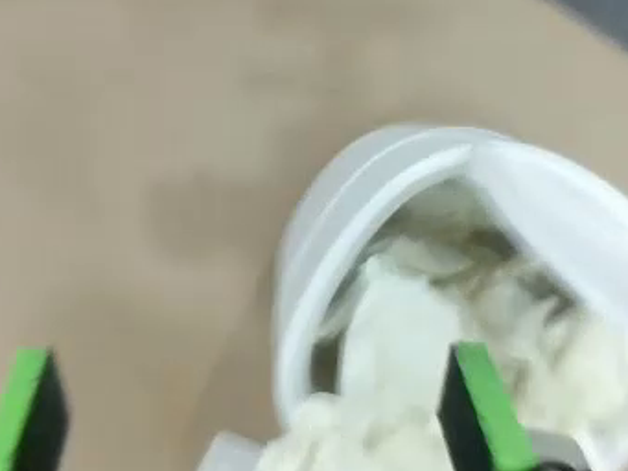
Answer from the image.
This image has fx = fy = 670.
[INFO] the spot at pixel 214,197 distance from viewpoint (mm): 327
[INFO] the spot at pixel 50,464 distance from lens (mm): 118
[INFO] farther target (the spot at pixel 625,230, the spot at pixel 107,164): spot at pixel 107,164
